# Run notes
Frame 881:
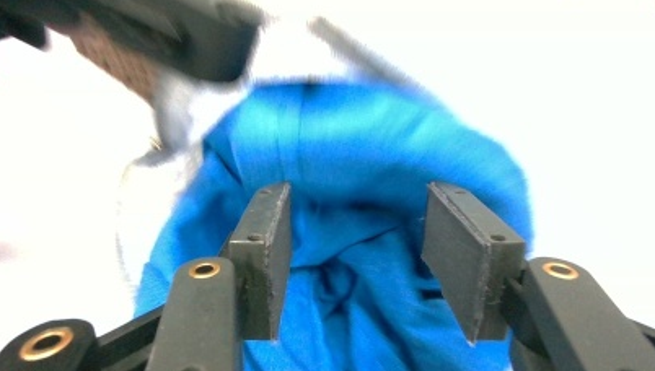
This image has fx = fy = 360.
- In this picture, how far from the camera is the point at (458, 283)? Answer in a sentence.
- The camera is separated from the point at (458, 283) by 8.1 cm.
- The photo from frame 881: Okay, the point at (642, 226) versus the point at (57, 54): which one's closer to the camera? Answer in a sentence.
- Of the point at (642, 226) and the point at (57, 54), the one in front from the camera's view is the point at (642, 226).
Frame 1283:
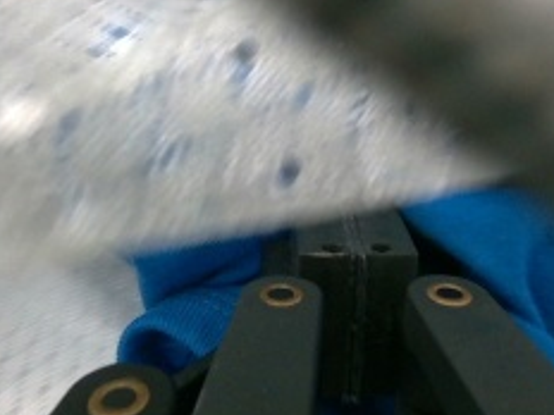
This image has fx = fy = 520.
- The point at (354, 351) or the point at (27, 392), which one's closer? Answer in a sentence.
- Of the point at (27, 392) and the point at (354, 351), the shallower in depth is the point at (354, 351).
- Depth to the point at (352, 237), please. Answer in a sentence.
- The point at (352, 237) lies at roughly 9.1 cm from the camera.
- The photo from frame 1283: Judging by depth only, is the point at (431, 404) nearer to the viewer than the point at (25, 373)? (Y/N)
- Y
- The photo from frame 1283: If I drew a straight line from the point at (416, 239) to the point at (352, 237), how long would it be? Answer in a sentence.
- The point at (352, 237) lies at a distance from the point at (416, 239) of about 1.7 cm.
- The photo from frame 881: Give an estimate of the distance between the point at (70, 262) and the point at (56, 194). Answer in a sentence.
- A straight line from the point at (70, 262) to the point at (56, 194) would be 5.8 cm long.
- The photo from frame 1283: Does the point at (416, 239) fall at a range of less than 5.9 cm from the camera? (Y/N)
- N
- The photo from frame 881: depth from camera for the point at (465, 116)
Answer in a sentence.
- The range from the camera to the point at (465, 116) is 22.6 cm.
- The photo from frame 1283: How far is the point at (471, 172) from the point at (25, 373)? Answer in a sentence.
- The point at (471, 172) and the point at (25, 373) sit about 10.3 cm from each other.
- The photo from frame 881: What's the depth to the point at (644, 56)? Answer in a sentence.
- The camera is separated from the point at (644, 56) by 25.7 cm.
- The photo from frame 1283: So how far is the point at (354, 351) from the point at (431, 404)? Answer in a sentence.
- Measured point to point, the point at (354, 351) and the point at (431, 404) are 1.7 cm apart.
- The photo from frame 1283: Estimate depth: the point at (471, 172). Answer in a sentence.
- In camera coordinates, the point at (471, 172) has a depth of 10.4 cm.
